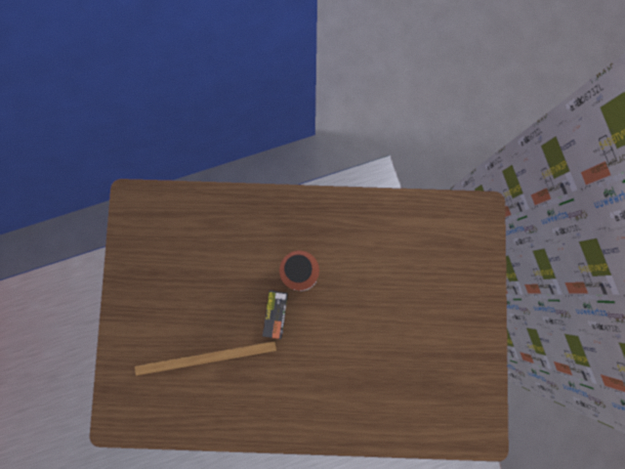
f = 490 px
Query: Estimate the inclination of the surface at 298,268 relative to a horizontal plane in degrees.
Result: 0 degrees
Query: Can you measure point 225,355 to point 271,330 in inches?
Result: 2.8 inches
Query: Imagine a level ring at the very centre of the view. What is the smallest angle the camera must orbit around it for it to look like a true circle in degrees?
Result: 7 degrees
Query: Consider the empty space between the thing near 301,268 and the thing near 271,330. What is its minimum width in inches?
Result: 0.3 inches
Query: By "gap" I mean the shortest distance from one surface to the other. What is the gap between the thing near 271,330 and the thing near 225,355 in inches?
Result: 0.2 inches
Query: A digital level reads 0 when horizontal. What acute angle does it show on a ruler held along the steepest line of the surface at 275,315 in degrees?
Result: 0 degrees
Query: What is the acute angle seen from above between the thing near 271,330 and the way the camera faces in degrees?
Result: 8 degrees
